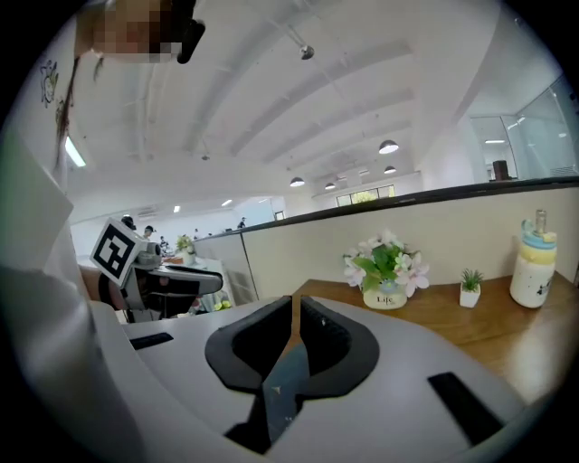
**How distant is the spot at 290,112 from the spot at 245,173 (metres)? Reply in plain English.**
Somewhere around 2.51 meters.

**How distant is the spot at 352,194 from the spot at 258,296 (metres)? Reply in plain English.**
Somewhere around 5.68 meters.

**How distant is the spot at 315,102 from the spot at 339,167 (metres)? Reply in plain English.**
Somewhere around 3.32 meters.

